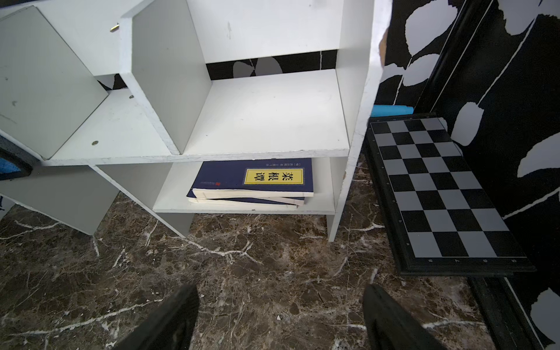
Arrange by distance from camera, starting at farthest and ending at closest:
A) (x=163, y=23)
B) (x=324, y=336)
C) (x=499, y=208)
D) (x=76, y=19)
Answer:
1. (x=499, y=208)
2. (x=324, y=336)
3. (x=76, y=19)
4. (x=163, y=23)

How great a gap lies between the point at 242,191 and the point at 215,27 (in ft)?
0.66

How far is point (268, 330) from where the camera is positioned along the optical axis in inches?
12.76

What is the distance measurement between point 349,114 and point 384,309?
0.554ft

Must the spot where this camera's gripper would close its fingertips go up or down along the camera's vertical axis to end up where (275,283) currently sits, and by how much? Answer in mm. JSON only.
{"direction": "down", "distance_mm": 127}

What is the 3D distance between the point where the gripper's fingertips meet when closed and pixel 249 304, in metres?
0.30

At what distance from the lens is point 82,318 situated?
368mm

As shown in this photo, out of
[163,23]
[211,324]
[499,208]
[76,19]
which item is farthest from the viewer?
[499,208]

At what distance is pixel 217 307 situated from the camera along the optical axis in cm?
35.1

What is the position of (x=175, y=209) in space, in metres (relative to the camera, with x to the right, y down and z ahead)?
(-0.174, 0.047, 0.336)

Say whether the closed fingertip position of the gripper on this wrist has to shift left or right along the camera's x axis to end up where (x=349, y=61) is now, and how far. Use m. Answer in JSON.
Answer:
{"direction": "right", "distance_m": 0.072}

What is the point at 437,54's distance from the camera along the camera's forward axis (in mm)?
473

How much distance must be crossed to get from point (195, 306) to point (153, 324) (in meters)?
0.03

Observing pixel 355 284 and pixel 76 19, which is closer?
pixel 76 19

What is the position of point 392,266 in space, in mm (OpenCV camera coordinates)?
(209, 145, 355)

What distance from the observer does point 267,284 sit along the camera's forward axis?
14.26 inches

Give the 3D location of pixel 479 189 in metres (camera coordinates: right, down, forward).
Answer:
(0.386, 0.015, 0.373)

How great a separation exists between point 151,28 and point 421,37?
0.55 metres

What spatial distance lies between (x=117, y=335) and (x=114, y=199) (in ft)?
1.03

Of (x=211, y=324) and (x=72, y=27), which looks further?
(x=211, y=324)

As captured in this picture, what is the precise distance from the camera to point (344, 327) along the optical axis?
0.31 meters

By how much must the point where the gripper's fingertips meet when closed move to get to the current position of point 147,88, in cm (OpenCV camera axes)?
(-11.4, -12.6, 7.6)

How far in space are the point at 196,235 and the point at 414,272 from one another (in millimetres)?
424

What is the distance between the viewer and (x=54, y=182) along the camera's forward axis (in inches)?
16.47

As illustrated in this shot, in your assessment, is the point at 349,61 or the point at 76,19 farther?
the point at 76,19

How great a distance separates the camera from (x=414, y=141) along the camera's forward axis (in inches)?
17.95

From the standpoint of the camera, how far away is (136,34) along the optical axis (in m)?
0.16
